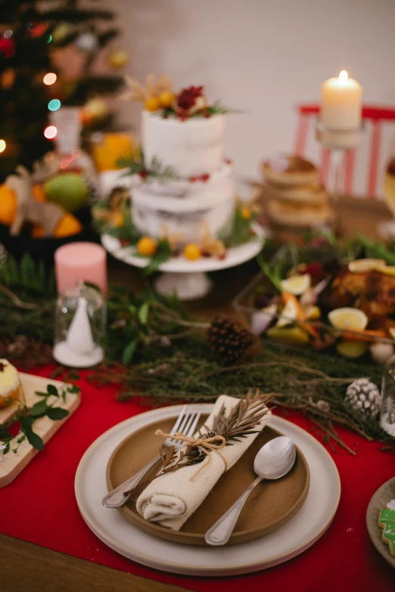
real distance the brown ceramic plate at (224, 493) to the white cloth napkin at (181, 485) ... 70 mm
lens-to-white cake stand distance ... 1398 mm
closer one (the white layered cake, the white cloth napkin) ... the white cloth napkin
